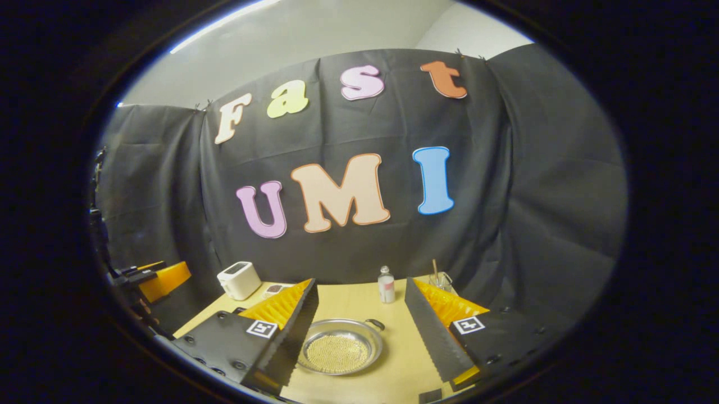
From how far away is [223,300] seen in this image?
23.79 inches

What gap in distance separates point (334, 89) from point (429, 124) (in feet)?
1.44

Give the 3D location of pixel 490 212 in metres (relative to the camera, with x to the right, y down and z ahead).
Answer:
(0.613, 0.031, 0.690)

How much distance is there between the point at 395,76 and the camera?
57.9cm

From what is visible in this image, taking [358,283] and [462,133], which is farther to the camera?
[358,283]

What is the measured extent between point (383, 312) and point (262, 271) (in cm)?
67.7

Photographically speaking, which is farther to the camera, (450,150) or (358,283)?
(358,283)

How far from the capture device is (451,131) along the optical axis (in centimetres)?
62.7

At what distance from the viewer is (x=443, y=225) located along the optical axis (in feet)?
2.35

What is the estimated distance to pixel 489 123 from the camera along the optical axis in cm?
59.0

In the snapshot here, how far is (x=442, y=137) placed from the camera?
636 millimetres

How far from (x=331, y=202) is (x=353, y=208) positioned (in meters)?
0.10

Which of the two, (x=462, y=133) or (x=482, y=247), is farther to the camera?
(x=482, y=247)

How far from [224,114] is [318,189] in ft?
2.57

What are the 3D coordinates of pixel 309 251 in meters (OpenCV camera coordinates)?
(-0.235, 0.232, 0.782)

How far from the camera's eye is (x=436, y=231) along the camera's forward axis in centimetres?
72.4

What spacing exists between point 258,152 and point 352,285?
84.0cm

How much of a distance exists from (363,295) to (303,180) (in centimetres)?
61.8

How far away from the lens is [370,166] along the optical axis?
0.68m

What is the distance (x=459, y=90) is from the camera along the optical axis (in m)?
0.57

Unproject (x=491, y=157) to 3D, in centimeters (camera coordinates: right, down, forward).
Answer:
(58.6, -24.8, 62.3)
